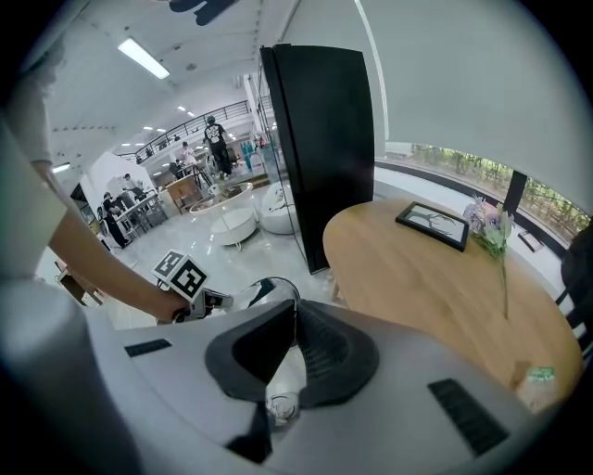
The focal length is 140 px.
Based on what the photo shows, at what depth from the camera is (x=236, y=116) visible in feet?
14.156

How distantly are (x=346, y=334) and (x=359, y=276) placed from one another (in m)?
0.212

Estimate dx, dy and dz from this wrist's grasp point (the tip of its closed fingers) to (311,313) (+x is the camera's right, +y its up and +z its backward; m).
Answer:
(0.017, 0.001, 0.022)

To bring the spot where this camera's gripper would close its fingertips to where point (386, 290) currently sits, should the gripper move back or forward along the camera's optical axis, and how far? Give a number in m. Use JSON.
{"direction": "forward", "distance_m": 0.102}

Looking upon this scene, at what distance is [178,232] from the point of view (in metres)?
1.919

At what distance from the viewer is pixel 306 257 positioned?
720 millimetres

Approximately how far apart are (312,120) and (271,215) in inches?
32.03

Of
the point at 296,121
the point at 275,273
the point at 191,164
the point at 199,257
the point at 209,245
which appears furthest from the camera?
the point at 191,164

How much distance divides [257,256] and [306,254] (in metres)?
0.490

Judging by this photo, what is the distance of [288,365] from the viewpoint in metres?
0.430

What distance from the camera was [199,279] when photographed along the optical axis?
0.738 feet

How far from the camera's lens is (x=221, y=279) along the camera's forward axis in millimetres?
921

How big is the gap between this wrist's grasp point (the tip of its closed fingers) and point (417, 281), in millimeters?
248

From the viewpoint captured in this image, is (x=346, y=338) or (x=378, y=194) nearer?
(x=346, y=338)

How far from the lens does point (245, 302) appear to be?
0.339 meters

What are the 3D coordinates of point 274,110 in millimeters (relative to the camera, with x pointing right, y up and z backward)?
(-69, 391, -359)

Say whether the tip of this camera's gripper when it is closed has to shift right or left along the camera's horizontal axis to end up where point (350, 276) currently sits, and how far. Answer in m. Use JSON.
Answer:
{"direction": "right", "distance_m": 0.110}

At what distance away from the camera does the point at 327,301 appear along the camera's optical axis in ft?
2.135

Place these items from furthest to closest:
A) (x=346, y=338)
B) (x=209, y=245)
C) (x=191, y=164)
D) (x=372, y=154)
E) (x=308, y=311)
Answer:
1. (x=191, y=164)
2. (x=209, y=245)
3. (x=372, y=154)
4. (x=308, y=311)
5. (x=346, y=338)

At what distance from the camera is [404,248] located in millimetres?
270

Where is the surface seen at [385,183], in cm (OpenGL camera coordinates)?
(56.1, 32.0, -76.9)

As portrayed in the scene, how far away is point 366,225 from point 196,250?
1585mm

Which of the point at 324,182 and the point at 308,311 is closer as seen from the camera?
the point at 308,311

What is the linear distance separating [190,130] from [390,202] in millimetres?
6855

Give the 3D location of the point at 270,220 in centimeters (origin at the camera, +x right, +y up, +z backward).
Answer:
(-22.1, 11.5, -115.3)

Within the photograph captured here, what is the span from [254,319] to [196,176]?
4264 millimetres

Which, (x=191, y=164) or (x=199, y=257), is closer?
(x=199, y=257)
